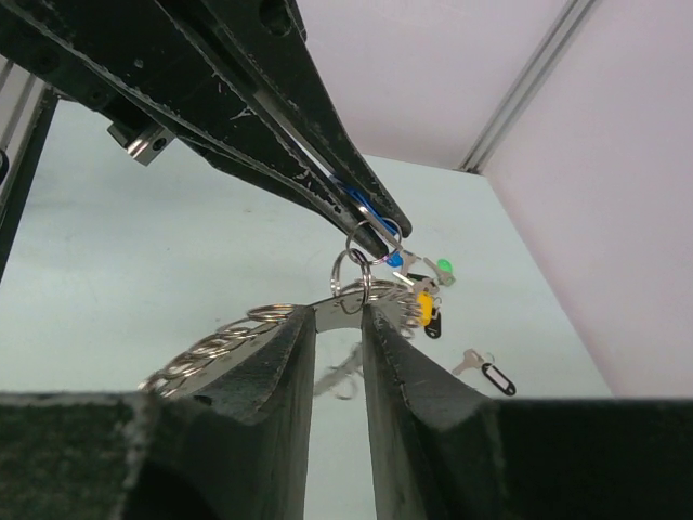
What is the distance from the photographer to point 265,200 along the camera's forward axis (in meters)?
0.617

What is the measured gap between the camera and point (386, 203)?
147 millimetres

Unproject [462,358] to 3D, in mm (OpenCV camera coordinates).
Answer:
(140, 118, 563)

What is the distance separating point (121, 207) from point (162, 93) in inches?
18.33

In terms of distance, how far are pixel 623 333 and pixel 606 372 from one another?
0.058 meters

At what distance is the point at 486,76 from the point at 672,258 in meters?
0.414

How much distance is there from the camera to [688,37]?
1.883 ft

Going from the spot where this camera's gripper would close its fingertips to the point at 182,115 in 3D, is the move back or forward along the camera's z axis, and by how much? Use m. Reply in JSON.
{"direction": "back", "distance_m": 0.035}

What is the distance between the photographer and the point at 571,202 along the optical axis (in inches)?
27.91

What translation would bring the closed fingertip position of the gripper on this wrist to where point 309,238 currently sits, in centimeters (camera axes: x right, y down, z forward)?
(-4.6, -4.5, 45.1)

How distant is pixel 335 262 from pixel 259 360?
49.3cm

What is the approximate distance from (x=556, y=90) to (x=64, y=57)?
31.35 inches

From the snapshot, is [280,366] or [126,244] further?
[126,244]

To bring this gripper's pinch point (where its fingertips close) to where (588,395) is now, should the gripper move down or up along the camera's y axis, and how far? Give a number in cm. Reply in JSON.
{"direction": "down", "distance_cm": 15.6}

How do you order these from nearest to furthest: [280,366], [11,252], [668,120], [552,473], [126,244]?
[552,473] < [280,366] < [11,252] < [126,244] < [668,120]

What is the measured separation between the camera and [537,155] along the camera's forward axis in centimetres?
78.0

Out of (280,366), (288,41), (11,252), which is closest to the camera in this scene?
(280,366)

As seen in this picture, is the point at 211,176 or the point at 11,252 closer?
the point at 11,252

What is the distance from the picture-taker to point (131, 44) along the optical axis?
10.1 centimetres

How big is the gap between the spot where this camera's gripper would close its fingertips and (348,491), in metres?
0.320

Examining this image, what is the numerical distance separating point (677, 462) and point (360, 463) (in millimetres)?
434

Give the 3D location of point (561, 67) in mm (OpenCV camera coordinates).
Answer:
(344, -308, 747)

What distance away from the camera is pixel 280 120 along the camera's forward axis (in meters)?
0.127

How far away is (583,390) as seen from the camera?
1.967 feet

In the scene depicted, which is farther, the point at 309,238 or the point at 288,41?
the point at 309,238

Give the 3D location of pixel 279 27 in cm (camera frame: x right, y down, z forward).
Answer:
(-1.7, -5.8, 11.6)

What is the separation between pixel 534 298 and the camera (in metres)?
0.688
